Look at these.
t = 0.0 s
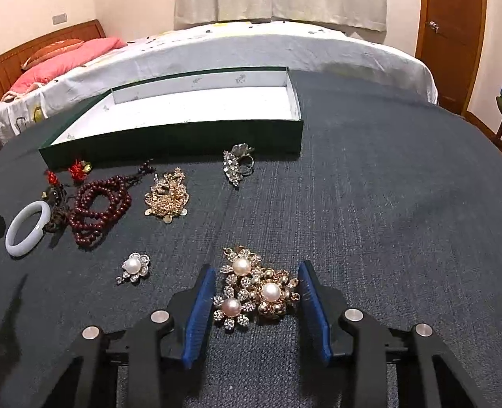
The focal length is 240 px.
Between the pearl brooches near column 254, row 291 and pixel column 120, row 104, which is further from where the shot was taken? That would be pixel column 120, row 104.
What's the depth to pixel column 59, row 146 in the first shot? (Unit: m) Approximately 0.215m.
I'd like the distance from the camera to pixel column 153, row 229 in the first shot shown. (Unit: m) Somewhere near 0.162m.
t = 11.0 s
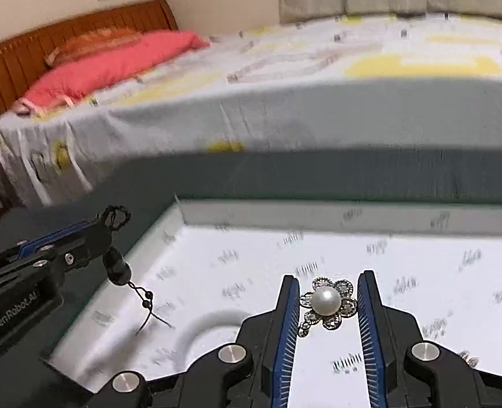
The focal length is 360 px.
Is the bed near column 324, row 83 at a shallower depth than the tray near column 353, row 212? no
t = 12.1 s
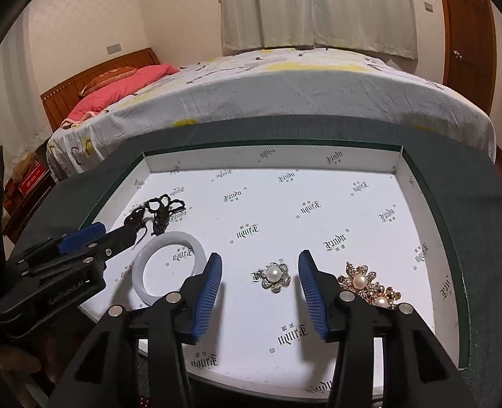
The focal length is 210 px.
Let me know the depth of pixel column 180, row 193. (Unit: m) It's 0.226m away.
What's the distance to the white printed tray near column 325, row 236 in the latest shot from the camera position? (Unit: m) I'd estimate 0.152m.
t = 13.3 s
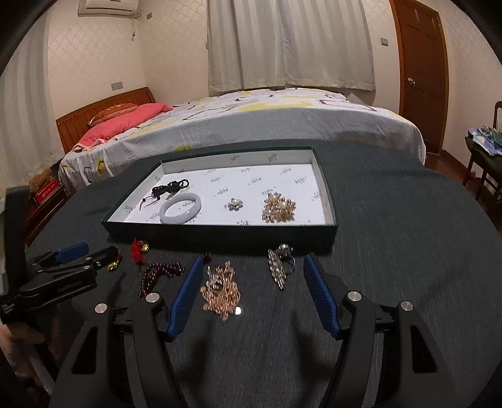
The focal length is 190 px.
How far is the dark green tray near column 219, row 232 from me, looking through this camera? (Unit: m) 0.194m, roughly.
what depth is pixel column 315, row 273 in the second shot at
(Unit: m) Close to 0.260m.
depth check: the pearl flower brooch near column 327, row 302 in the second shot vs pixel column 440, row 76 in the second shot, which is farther It's pixel column 440, row 76 in the second shot.
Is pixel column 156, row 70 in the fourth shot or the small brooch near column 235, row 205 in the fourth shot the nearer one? The small brooch near column 235, row 205 in the fourth shot.
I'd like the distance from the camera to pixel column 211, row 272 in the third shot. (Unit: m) It's roughly 0.099m from the lens.
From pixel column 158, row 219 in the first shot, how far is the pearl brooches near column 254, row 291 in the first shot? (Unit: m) Around 0.091m, point to point.
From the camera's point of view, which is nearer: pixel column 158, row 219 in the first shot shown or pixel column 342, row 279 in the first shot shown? Pixel column 342, row 279 in the first shot shown is closest.
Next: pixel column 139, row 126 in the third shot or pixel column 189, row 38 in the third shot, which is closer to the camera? That's pixel column 139, row 126 in the third shot.
